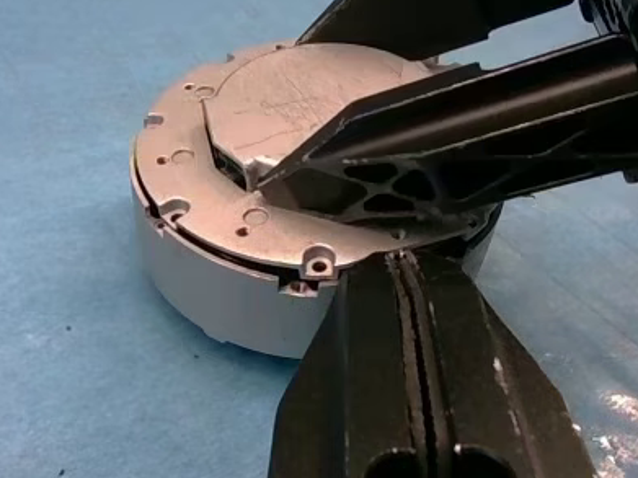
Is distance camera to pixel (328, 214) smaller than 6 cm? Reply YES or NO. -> NO.
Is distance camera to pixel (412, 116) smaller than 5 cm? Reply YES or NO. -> NO.
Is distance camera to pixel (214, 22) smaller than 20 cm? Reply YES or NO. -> NO.
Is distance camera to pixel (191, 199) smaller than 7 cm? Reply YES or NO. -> NO.
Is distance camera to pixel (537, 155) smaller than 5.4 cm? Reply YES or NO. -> NO.
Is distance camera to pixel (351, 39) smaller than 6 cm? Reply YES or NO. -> NO.
